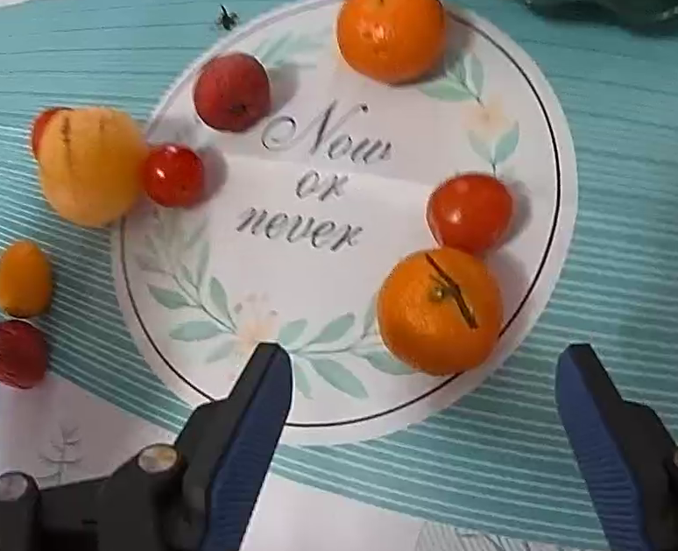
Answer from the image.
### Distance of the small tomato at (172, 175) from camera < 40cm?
Yes.

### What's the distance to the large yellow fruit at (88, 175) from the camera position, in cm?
Roughly 19.7cm.

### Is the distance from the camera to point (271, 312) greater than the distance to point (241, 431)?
Yes.

